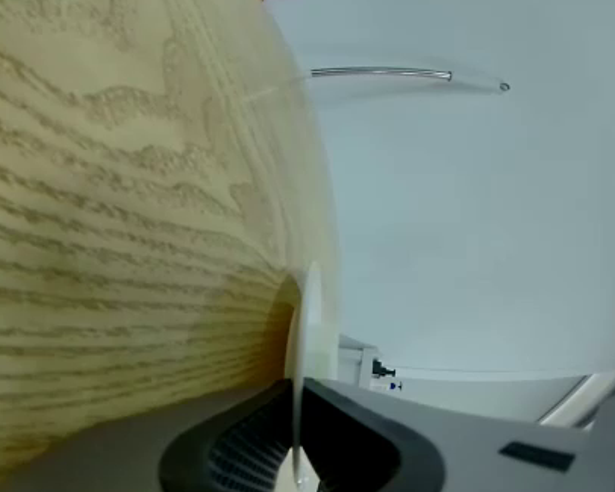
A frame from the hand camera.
Please tell me the depth of point x=368, y=267 as seen from the camera.
Answer:
Point x=368, y=267 sits about 771 mm away.
Order point x=279, y=183 and point x=161, y=124 by distance to the camera: which is closest?
Answer:
That's point x=161, y=124.
Report the point-to-point distance between point x=279, y=183 and point x=368, y=267.
Answer:
Close to 681 mm.
Are the camera and point x=362, y=146 separated by more than 1100 mm?
Answer:
no
